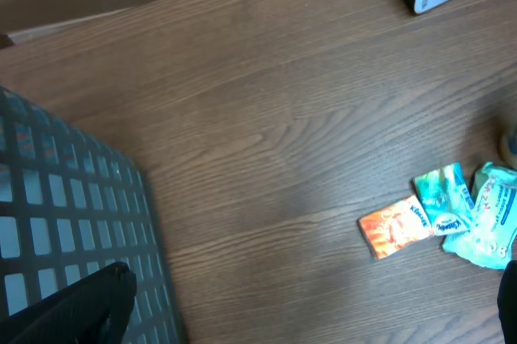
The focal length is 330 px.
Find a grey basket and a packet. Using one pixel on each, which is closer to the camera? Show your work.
Grey basket: at (71, 216), depth ~ 25.4 cm
Packet: at (508, 189), depth ~ 37.2 cm
Compare the depths: 25.4 < 37.2
Answer: grey basket
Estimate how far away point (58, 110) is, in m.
0.48
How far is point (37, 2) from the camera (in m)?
0.50
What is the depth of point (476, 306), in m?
0.38
